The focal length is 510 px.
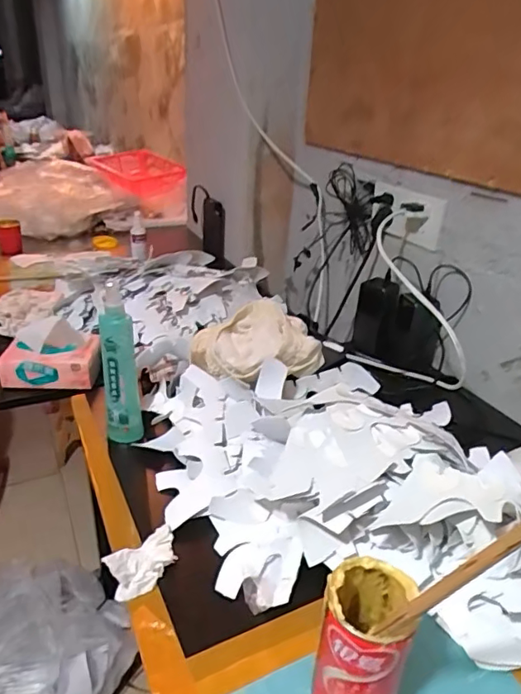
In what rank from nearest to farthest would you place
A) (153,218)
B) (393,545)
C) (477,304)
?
(393,545)
(477,304)
(153,218)

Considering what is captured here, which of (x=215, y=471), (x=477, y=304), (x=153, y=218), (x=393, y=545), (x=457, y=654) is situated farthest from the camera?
(x=153, y=218)

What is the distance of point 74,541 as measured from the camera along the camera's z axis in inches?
65.55

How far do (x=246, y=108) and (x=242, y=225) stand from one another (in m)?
0.296

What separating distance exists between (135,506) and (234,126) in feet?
2.422

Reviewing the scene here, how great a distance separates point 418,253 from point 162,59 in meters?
0.671

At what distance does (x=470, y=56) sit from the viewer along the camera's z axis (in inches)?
24.12

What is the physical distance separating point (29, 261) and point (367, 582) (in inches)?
41.91

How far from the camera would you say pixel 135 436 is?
0.687 metres

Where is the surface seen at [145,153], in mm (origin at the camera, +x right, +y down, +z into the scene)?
(-338, -568, 1505)

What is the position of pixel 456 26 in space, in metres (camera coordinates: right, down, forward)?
(0.231, -0.377, 0.604)

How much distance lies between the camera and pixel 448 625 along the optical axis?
0.472m

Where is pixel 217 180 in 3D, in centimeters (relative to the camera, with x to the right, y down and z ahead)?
(-9.9, -38.8, 119.6)

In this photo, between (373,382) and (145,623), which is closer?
(145,623)

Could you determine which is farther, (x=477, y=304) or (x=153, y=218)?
(x=153, y=218)

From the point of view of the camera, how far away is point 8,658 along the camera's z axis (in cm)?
98.9

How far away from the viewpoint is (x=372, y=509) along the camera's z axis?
49.8 centimetres

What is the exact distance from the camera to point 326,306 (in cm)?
115.9

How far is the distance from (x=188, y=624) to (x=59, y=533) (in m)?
1.372

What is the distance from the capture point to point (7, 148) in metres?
2.044

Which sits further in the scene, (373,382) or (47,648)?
(47,648)

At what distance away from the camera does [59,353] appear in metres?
0.775

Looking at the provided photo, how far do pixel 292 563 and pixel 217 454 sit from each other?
170 millimetres
